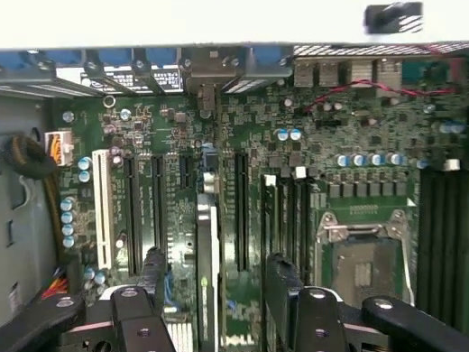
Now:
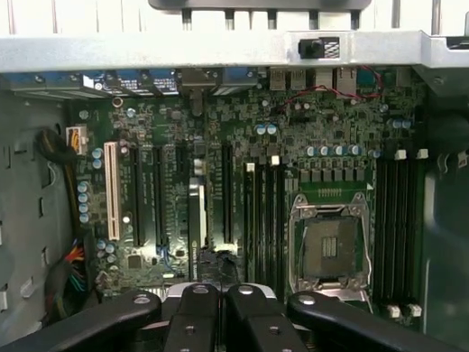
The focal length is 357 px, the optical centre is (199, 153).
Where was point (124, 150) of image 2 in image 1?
[116, 159]
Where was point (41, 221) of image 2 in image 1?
[11, 251]
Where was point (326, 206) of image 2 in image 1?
[360, 226]
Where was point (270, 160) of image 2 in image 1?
[293, 171]
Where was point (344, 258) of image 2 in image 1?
[381, 288]
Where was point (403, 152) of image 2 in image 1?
[455, 161]
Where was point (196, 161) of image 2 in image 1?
[206, 174]
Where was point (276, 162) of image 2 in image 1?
[302, 174]
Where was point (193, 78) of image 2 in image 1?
[206, 68]
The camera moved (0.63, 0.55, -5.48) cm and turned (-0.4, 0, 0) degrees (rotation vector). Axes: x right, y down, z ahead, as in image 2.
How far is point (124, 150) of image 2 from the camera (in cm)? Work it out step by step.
In image 1: (116, 159)
Lens distortion: small
Without the rotation = (116, 159) rotated by (0.4, 0, 0) degrees = (116, 157)
Disparity in x = 116 - 124 = -8 px, too small to triangulate
Depth by eye ≈ 30.9 cm
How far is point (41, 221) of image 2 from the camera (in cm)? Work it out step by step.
In image 1: (11, 251)
Lens distortion: small
Without the rotation = (11, 251) rotated by (0.4, 0, 0) degrees = (11, 248)
Disparity in x = 11 - 41 = -30 px
Pixels from centre = 11 - 199 = -188 px
Depth = (focal length · move right - pixels from centre · move ahead) / disparity = (357 · 0.63 - (-188) · (-5.48)) / (-30) = (224.91 - 1030.24) / (-30) = -805.33 / (-30) = 26.8 cm
